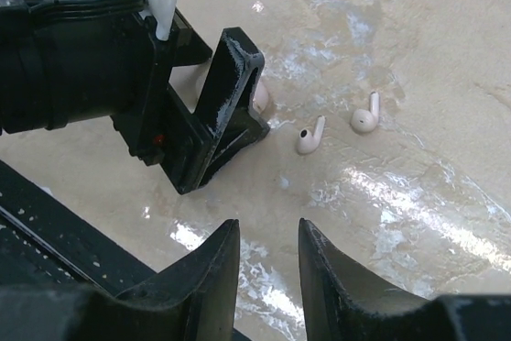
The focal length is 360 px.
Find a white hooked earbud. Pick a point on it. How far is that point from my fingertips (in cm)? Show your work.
Where the fingertips would meet: pixel (267, 227), depth ≈ 14.9 cm
White hooked earbud: pixel (364, 119), depth ≈ 24.8 cm
Forward = object depth - fingertip depth = 24.8 - 14.9 = 9.9 cm
Right of the fingertips ≈ 6.6 cm
Down from the fingertips ≈ -6.3 cm
Distance = √(forward² + right² + down²) = √(9.9² + 6.6² + (-6.3)²) = 13.5 cm
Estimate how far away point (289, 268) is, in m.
0.256
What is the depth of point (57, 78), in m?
0.147
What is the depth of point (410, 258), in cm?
24.1
